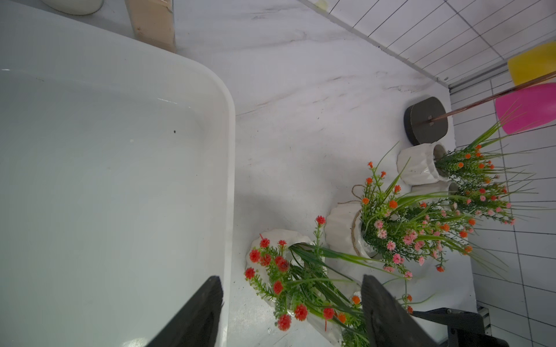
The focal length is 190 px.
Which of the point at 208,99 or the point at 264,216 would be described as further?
the point at 264,216

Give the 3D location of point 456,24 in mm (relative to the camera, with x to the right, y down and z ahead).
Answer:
(415, -348, 482)

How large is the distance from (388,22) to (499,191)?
424 millimetres

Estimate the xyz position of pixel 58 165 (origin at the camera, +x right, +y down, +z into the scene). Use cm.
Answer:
(-23.6, -0.9, 20.0)

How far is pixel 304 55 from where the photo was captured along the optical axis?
1.266ft

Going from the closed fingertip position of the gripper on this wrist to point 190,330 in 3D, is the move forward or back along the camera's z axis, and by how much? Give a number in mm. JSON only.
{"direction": "back", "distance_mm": 28}

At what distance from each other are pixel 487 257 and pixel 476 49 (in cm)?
60.6

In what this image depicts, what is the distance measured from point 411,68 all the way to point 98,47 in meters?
0.728

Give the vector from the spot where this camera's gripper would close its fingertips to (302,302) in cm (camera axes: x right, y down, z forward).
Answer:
(1.1, 4.5, 6.0)

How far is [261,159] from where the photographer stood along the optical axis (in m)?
0.314

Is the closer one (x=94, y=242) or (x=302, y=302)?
(x=302, y=302)

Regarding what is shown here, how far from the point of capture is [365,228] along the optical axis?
272 millimetres

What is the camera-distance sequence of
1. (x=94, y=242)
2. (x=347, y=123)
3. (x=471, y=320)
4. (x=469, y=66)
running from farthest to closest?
(x=469, y=66)
(x=347, y=123)
(x=471, y=320)
(x=94, y=242)

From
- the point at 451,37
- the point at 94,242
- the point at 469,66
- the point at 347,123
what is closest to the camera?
the point at 94,242

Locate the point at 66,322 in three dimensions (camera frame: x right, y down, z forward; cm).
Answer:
(-21.7, 13.6, 19.0)

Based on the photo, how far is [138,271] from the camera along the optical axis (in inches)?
8.70

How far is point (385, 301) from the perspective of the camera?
0.247ft

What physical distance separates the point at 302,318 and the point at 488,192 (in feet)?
1.462

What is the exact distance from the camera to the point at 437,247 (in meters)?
0.253

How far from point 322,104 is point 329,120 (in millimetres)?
33

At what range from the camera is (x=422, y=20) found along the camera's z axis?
471 millimetres

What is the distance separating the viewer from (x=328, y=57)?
420 mm

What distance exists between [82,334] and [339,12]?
0.653 meters

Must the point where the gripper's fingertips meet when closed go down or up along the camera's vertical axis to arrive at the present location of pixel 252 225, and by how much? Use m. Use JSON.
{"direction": "down", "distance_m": 0.022}

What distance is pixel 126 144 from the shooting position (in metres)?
0.229

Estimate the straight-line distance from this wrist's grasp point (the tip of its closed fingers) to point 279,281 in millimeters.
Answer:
73
